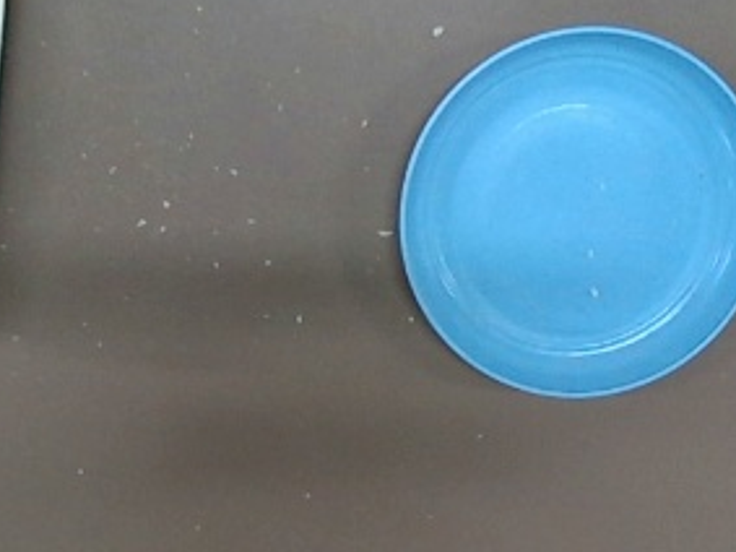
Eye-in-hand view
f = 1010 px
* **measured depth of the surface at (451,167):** 0.54 meters
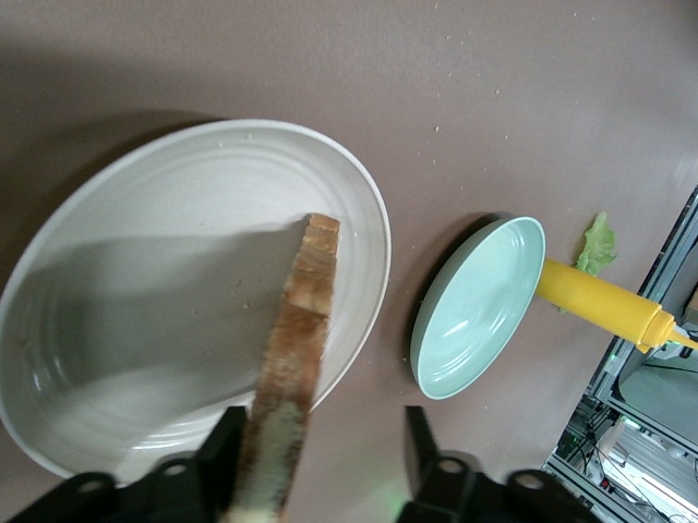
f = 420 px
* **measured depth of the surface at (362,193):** 0.25 meters
